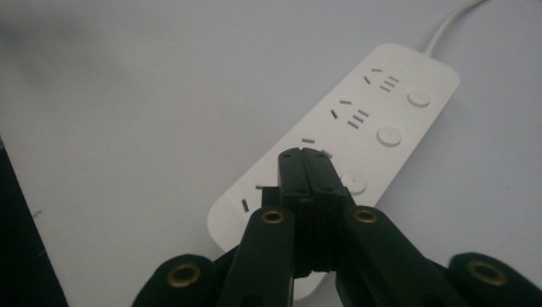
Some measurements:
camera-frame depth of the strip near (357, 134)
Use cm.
17.4 centimeters
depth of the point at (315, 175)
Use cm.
8.4 centimeters
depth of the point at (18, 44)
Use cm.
27.8 centimeters
